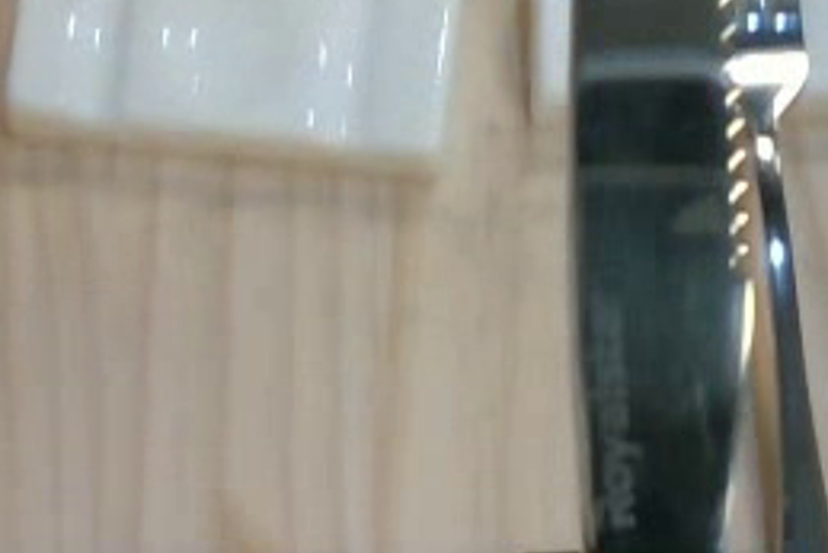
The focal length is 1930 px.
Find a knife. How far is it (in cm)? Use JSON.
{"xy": [663, 327], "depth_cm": 16.6}
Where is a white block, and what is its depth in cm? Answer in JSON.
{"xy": [174, 46], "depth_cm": 45.1}
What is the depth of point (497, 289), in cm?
44.6
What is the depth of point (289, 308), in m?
0.447
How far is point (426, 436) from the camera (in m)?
0.437
